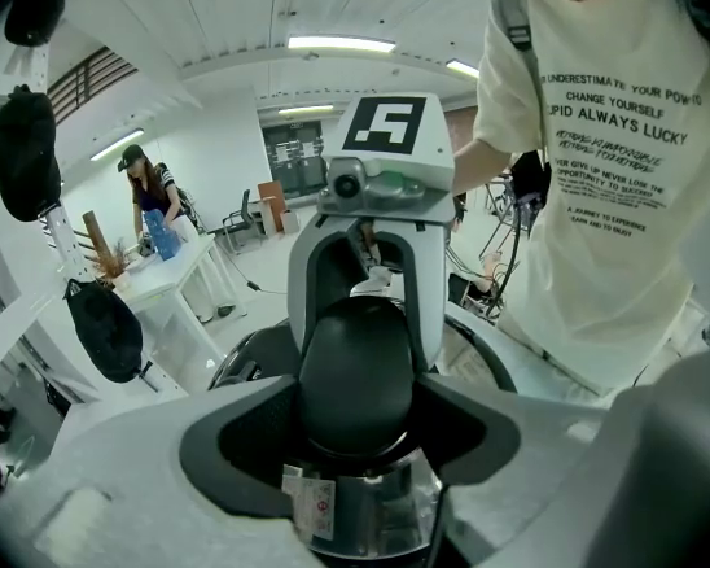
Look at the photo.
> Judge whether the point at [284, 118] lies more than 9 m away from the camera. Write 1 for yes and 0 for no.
0
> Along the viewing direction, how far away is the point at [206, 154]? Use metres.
2.66 m
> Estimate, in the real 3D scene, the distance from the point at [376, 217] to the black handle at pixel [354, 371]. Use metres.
0.10 m
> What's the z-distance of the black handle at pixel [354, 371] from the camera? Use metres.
0.10 m
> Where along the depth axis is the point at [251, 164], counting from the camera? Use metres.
3.19 m
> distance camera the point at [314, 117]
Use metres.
3.93 m
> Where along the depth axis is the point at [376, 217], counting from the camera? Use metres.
0.13 m
